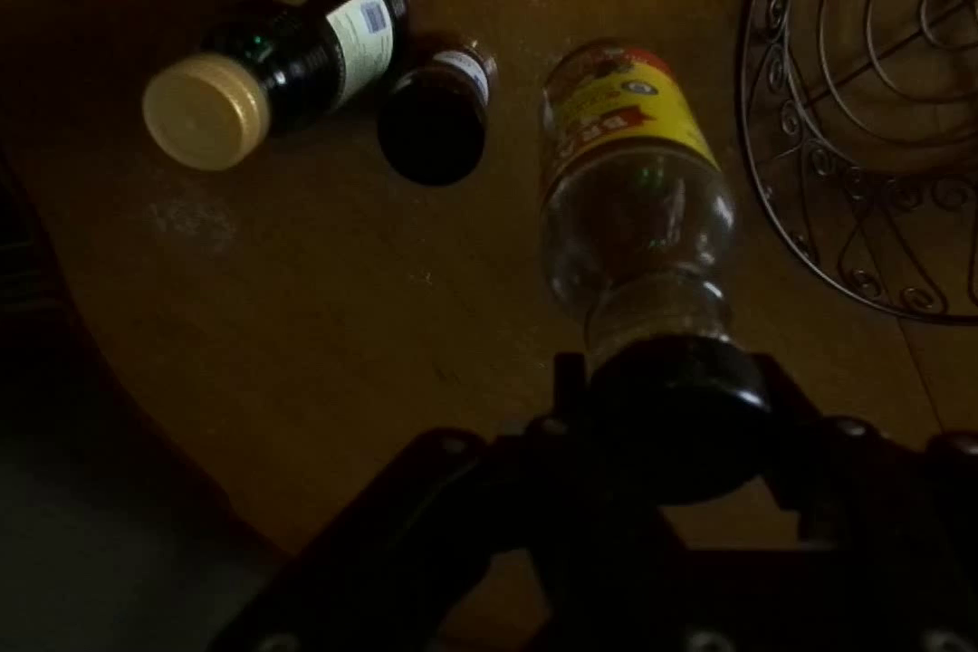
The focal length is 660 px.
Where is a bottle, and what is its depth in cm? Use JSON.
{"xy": [430, 128], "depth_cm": 30.5}
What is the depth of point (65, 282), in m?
0.491
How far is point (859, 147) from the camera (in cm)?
41.5
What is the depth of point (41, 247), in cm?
47.5
